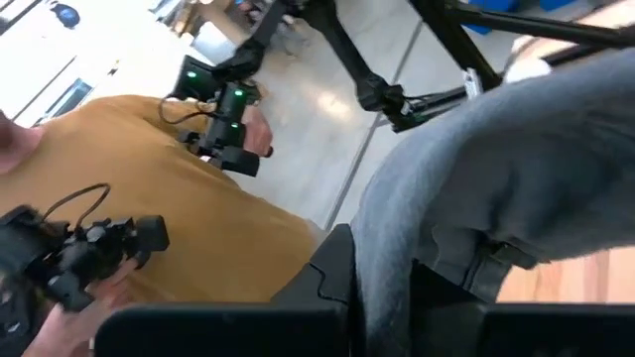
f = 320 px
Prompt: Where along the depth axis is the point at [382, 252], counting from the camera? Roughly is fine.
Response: ~3 inches.

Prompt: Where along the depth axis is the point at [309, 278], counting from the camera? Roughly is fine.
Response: ~3 inches.

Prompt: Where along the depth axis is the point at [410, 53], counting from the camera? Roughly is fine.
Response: ~124 inches.

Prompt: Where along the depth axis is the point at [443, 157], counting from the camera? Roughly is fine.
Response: ~3 inches.

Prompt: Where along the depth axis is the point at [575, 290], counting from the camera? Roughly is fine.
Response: ~15 inches.

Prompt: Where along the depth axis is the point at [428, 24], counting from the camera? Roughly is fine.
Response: ~23 inches.

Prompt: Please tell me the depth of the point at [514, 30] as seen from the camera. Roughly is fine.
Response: ~20 inches.

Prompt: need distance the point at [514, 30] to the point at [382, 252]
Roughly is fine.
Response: ~24 inches.

